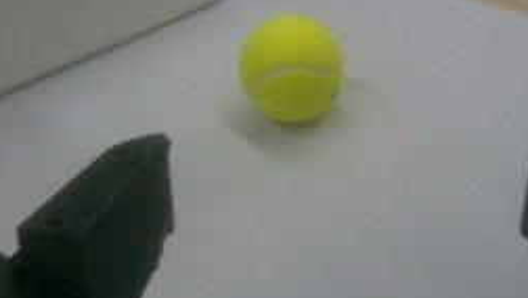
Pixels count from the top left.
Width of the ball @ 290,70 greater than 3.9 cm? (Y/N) Y
